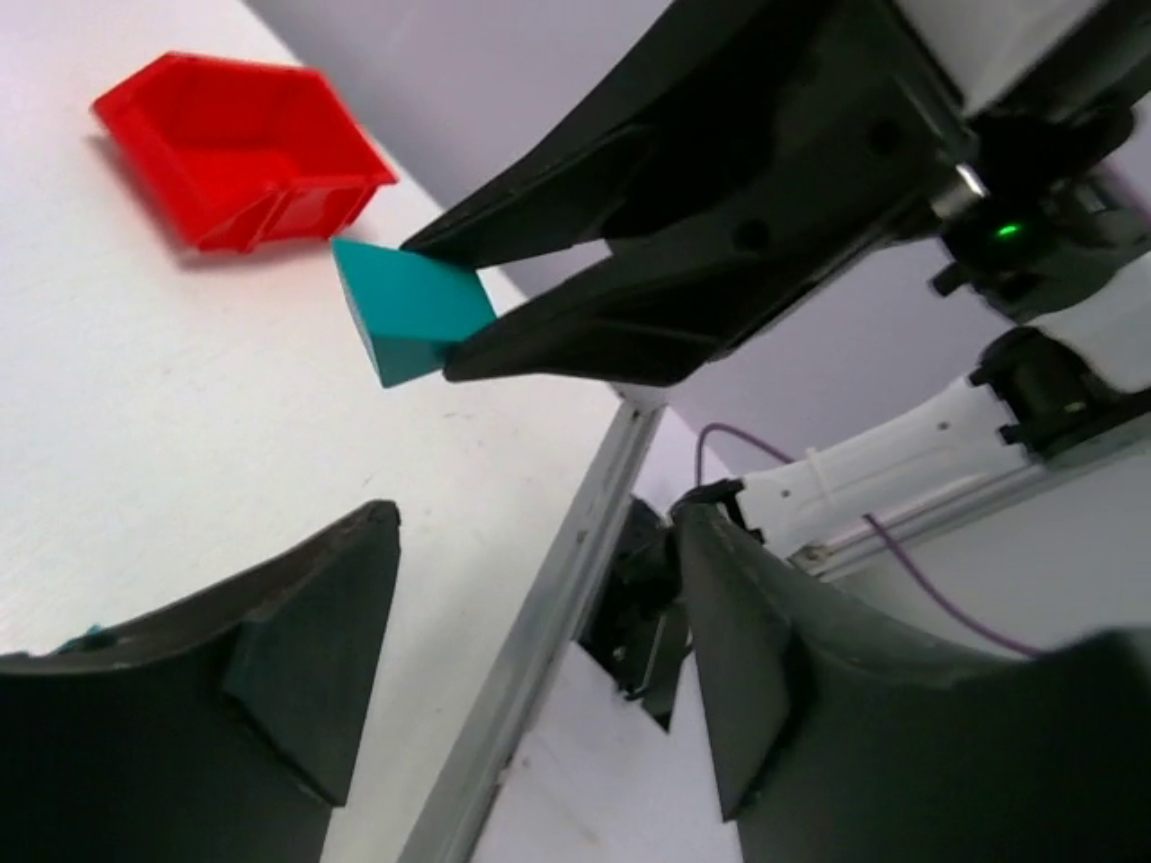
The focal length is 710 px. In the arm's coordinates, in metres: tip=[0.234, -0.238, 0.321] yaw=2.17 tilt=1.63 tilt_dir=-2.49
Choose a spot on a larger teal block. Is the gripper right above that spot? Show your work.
Larger teal block: pixel (414, 304)
Spot straight below the gripper: (109, 825)
Offset right in the image ≈ -0.036 m (measured in the arm's xy plane; from this camera angle, the point appears right of the landing spot)
Offset up in the image ≈ 0.046 m
Image right, in the arm's axes = (cos(yaw), sin(yaw)) = (cos(2.17), sin(2.17)) = (-0.564, 0.826)
Image up, in the arm's axes = (-sin(yaw), cos(yaw)) = (-0.826, -0.564)
Move = offset right × image right + offset up × image up = -0.036 × (-0.564, 0.826) + 0.046 × (-0.826, -0.564) = (-0.018, -0.056) m
Target = tip + move = (0.234, -0.238) + (-0.018, -0.056) = (0.216, -0.294) m
Distance to move = √((-0.018)² + (-0.056)²) = 0.059 m
Lined up (within 0.02 m)? 0.059 ≥ 0.02, so no
